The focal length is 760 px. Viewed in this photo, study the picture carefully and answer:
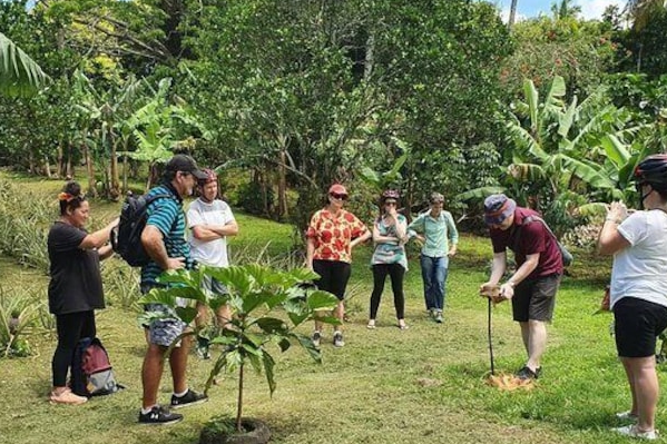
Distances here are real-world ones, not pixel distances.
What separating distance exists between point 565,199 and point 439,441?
30.0 feet

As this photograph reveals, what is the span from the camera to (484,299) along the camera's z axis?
11.3m

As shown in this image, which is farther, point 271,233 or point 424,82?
point 271,233

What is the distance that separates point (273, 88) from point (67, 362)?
6.76 meters

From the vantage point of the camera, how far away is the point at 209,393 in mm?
5939

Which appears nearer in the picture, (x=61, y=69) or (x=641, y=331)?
(x=641, y=331)

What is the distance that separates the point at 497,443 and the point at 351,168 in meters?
9.88

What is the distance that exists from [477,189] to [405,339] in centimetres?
624

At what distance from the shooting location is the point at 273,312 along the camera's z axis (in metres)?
9.47

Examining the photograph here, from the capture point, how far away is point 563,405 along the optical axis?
5.17 metres

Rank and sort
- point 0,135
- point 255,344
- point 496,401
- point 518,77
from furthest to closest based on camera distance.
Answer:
point 518,77 > point 0,135 > point 496,401 > point 255,344

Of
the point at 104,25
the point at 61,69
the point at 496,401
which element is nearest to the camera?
the point at 496,401

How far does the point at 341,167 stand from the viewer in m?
13.8

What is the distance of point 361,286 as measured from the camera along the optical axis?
11512 millimetres

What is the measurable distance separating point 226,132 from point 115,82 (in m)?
10.4

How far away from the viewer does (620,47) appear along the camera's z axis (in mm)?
24035

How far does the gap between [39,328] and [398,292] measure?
12.5 ft

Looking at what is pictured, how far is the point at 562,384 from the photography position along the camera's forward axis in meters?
5.74

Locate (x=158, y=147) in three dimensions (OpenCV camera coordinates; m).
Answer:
(-4.08, -1.74, 18.08)

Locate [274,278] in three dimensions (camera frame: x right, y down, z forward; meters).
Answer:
(-0.33, 0.32, 4.26)

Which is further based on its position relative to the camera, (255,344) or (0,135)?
(0,135)

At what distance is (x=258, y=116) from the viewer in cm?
1222

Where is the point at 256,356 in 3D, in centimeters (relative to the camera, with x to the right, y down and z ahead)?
(-43, 75, 426)
